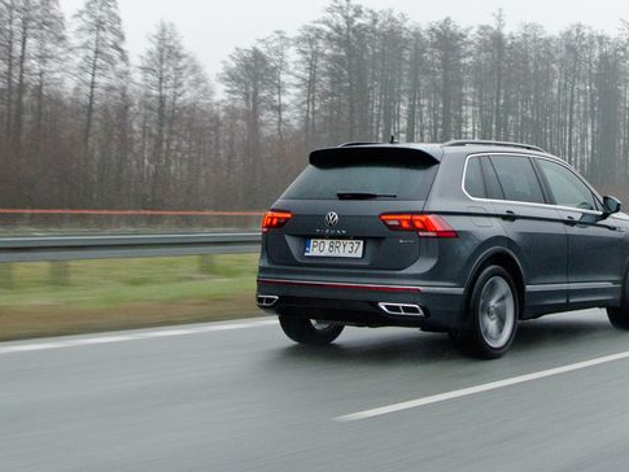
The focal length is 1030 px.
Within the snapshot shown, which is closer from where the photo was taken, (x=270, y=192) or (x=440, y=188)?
(x=440, y=188)

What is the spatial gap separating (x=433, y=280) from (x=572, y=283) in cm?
208

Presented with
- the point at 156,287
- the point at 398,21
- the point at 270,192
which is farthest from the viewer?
the point at 398,21

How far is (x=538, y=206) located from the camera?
919 centimetres

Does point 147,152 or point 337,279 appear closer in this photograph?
point 337,279

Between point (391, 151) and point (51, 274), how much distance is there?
1032 cm

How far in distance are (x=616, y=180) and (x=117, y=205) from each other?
134 ft

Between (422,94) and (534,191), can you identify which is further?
(422,94)

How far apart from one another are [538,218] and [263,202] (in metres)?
46.8

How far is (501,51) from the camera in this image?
242ft

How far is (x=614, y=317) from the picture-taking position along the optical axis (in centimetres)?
1048

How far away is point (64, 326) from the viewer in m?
10.4

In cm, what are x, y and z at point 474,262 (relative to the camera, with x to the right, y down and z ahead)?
(128, 22, 824)

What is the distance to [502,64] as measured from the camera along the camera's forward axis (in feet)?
243

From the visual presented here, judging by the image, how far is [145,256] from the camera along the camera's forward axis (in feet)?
53.6

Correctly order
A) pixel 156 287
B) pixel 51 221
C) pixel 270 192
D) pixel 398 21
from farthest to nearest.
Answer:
pixel 398 21
pixel 270 192
pixel 51 221
pixel 156 287

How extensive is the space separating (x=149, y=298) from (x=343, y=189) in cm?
586

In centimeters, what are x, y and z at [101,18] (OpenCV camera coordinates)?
(-1207, -1241, 5936)

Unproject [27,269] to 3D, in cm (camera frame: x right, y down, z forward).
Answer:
(-505, 54, 1924)

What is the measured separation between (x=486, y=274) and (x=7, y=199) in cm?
4301

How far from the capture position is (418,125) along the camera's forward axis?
71603 mm

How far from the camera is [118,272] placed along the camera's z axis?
19584 mm

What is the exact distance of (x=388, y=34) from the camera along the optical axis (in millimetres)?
68558
